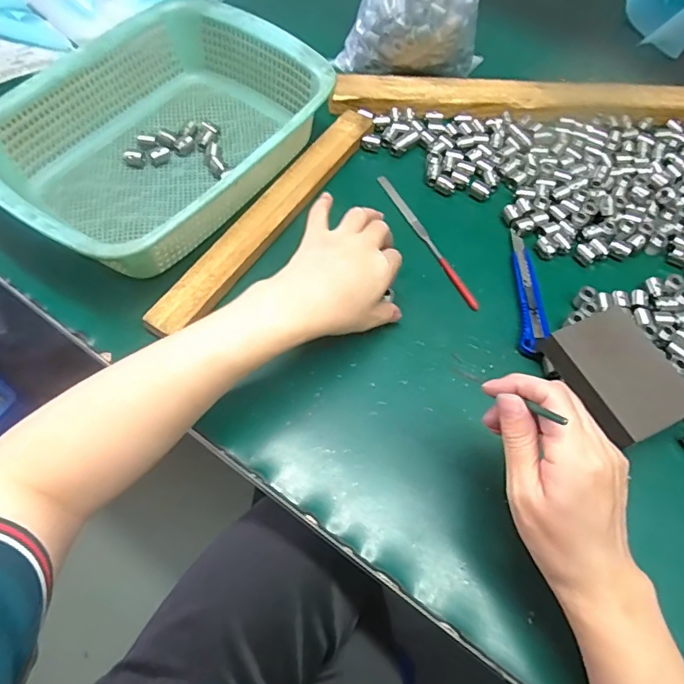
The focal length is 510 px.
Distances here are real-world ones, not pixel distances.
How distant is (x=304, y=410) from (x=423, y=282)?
0.159 m

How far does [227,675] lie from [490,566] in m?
0.219

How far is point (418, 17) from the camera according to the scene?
49.6cm

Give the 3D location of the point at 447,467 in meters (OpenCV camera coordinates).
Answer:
(0.079, 0.094, 0.381)

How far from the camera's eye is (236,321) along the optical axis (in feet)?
1.059

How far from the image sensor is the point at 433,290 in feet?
1.482

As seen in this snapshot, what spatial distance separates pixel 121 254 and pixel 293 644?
0.326 m

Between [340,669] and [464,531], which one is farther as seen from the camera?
[340,669]

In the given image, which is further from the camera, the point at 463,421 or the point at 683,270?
the point at 683,270

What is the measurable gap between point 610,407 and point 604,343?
0.178 ft

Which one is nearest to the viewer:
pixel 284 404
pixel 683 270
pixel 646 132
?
pixel 284 404

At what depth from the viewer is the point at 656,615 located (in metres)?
0.274

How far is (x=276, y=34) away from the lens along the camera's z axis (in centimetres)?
48.1

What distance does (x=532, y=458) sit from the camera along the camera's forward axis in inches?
11.00

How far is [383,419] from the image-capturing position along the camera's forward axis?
1.305 ft

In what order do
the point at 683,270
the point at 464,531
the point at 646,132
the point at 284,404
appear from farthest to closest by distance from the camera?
the point at 646,132
the point at 683,270
the point at 284,404
the point at 464,531

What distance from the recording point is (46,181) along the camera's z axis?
482 millimetres

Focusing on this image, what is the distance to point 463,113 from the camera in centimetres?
54.0

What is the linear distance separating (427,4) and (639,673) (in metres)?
0.555

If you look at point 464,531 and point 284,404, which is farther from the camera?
point 284,404

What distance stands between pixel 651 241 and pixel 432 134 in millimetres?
236

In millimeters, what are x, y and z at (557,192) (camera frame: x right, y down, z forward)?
(210, -146, 493)

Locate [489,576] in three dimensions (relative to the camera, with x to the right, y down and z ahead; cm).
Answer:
(10.0, 16.0, 34.5)
